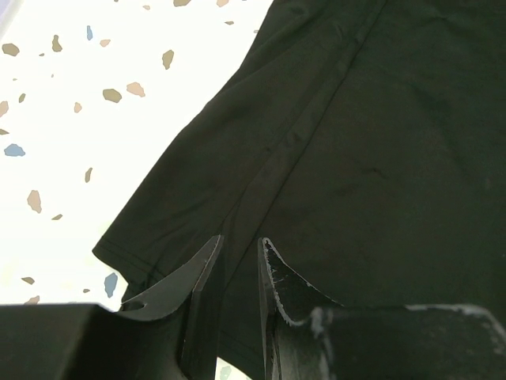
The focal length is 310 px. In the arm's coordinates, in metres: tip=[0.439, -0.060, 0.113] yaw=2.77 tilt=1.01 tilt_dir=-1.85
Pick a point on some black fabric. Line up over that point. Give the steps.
Black fabric: at (350, 146)
Where the gripper would land: (263, 243)
Error right in the image ≈ 0.071 m
Error up in the image ≈ 0.077 m
Image right, in the arm's axes = (cos(yaw), sin(yaw)) = (cos(2.77), sin(2.77)) = (-0.932, 0.363)
Image up, in the arm's axes = (-sin(yaw), cos(yaw)) = (-0.363, -0.932)
Move = error right · image right + error up · image up = 0.071 · (-0.932, 0.363) + 0.077 · (-0.363, -0.932) = (-0.094, -0.046) m
New position = tip + move = (0.439, -0.060) + (-0.094, -0.046) = (0.345, -0.106) m
Length of the move = √((-0.094)² + (-0.046)²) = 0.105 m
Lined up before the move (within 0.02 m)? 0.105 ≥ 0.02, so no
